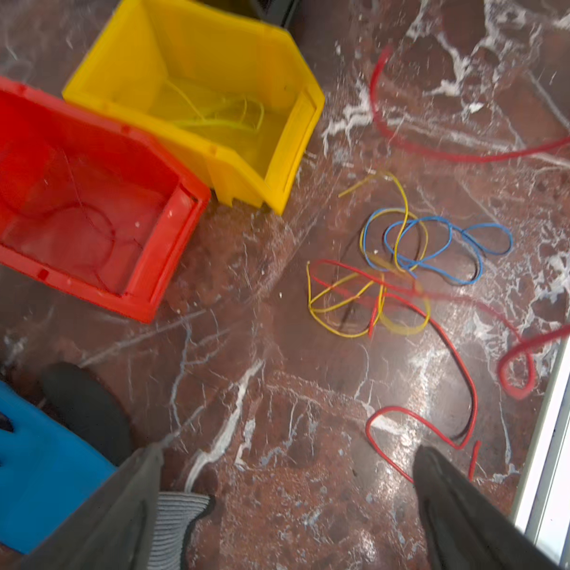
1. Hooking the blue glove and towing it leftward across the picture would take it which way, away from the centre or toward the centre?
away from the centre
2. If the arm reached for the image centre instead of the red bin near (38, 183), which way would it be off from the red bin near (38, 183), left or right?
right
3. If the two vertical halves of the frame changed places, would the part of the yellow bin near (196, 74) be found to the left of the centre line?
no
